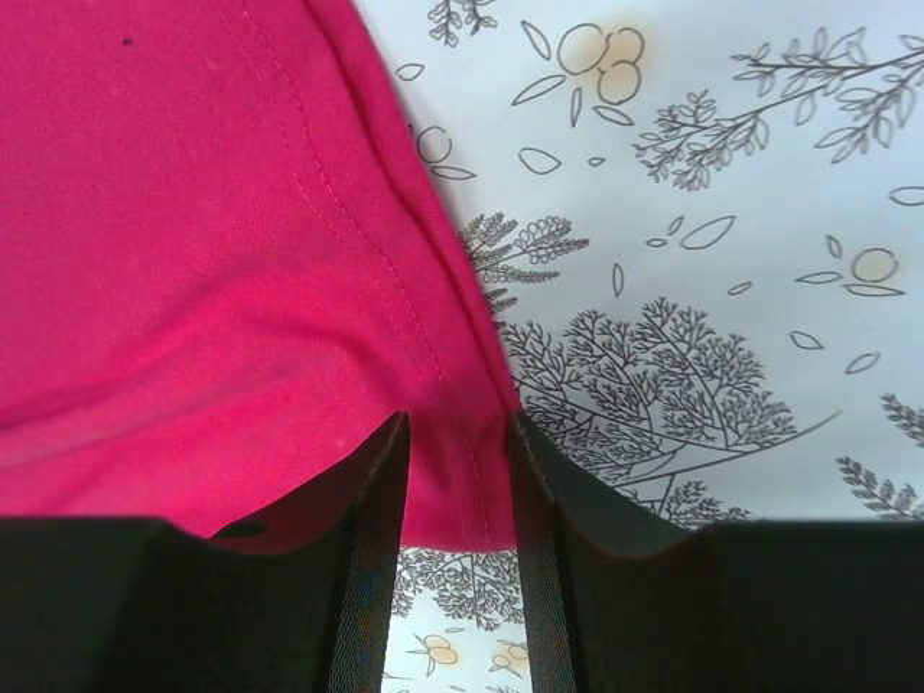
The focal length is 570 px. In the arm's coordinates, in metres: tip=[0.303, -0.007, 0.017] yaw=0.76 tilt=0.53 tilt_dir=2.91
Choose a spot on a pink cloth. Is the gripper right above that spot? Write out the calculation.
Pink cloth: at (238, 282)
Spot straight below the gripper: (462, 418)
Offset right in the image ≈ -0.064 m
Offset up in the image ≈ 0.032 m
Image right, in the arm's axes = (cos(yaw), sin(yaw)) = (cos(0.76), sin(0.76)) = (0.725, 0.689)
Image up, in the arm's axes = (-sin(yaw), cos(yaw)) = (-0.689, 0.725)
Move = offset right * image right + offset up * image up = -0.064 * (0.725, 0.689) + 0.032 * (-0.689, 0.725) = (-0.068, -0.021) m
Goal = tip + move = (0.303, -0.007) + (-0.068, -0.021) = (0.235, -0.028) m
Length of the move = sqrt((-0.068)^2 + (-0.021)^2) = 0.071 m
Lined up (within 0.02 m)? 0.071 >= 0.02, so no
